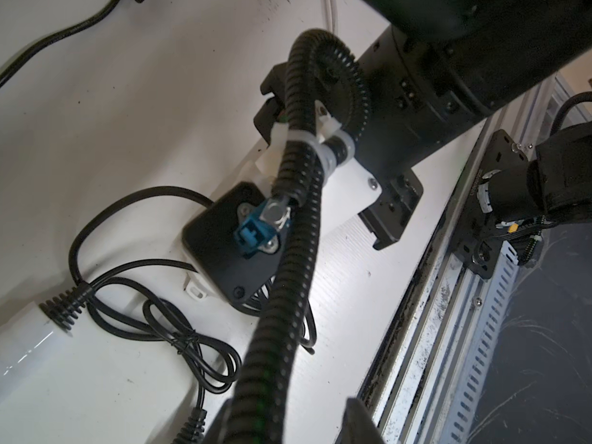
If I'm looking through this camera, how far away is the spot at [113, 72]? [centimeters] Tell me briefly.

That's 26cm.

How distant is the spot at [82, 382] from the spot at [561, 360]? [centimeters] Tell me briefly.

The distance is about 57cm.

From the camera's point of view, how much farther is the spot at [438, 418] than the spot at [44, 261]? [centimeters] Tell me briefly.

12cm behind.

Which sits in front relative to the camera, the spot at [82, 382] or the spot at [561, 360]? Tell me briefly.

The spot at [82, 382] is nearer the lens.

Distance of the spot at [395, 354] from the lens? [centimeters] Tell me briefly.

About 34cm.

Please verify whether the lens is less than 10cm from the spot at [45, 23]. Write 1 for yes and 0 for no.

0

